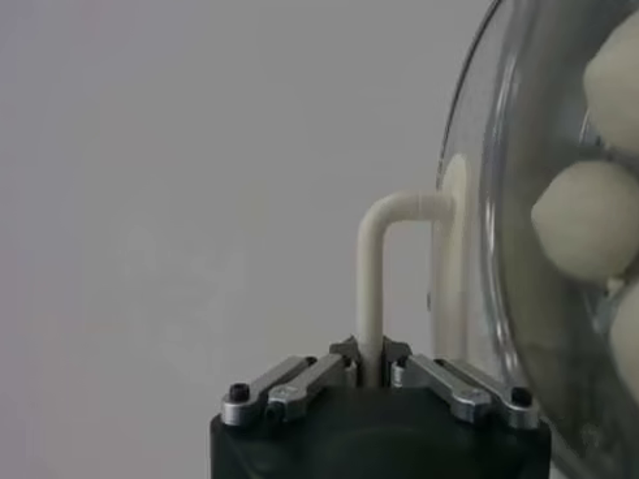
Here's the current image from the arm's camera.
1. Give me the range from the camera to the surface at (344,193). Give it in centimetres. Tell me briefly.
From the lens, the surface at (344,193) is about 51.8 cm away.
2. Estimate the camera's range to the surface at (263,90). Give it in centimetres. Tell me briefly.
The depth of the surface at (263,90) is 52.6 cm.
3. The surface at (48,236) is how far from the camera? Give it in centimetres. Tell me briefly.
Looking through the camera, the surface at (48,236) is about 52.2 cm away.
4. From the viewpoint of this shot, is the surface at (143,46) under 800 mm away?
Yes
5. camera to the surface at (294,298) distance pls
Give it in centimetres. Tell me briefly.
The depth of the surface at (294,298) is 51.2 cm.
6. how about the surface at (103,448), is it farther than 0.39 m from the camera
Yes
